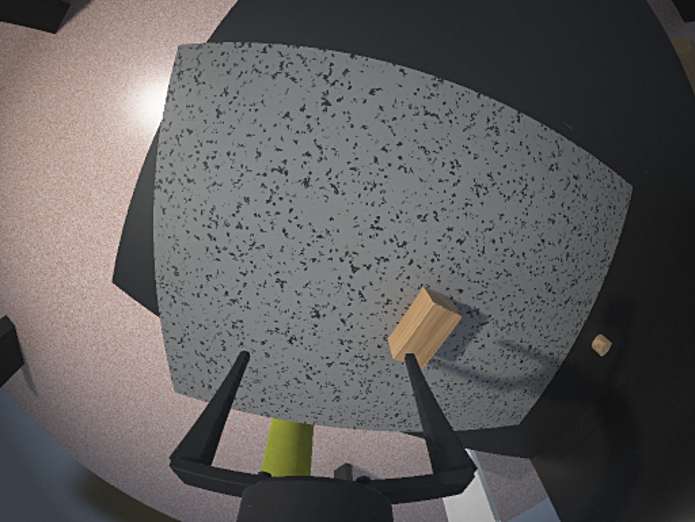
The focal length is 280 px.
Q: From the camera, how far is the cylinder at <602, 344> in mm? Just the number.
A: 268
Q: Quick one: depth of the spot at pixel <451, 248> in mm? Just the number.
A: 228
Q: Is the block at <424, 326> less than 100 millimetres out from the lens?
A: No
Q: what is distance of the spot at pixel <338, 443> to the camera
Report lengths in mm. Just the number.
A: 1243
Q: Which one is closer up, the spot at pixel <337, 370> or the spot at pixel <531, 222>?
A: spot at pixel <531, 222>
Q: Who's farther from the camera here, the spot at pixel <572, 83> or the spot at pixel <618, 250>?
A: spot at pixel <618, 250>
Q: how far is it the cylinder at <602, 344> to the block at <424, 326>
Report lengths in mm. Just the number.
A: 307
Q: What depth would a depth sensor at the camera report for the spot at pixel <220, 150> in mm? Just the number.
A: 194
